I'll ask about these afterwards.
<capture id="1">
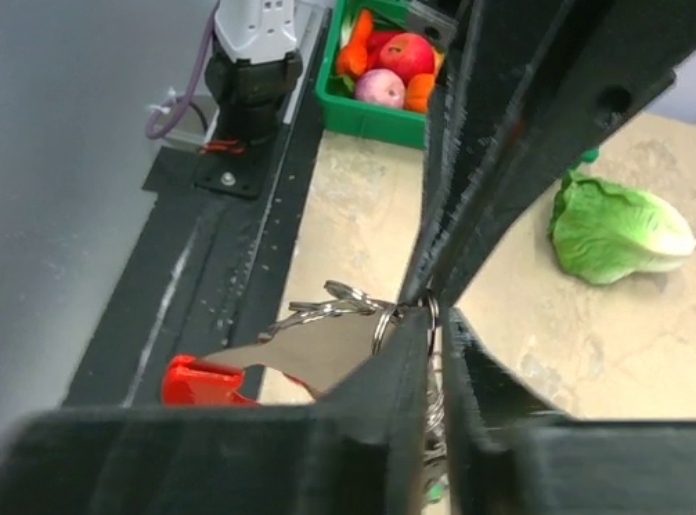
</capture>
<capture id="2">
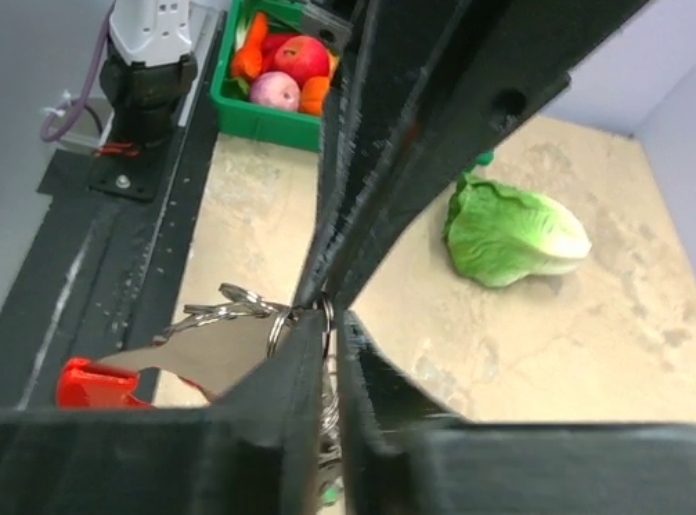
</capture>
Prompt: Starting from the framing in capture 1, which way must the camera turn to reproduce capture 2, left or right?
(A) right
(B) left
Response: A

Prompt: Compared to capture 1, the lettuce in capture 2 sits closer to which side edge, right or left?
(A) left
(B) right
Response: A

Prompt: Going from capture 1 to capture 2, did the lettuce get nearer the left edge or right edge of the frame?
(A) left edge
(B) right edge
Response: A

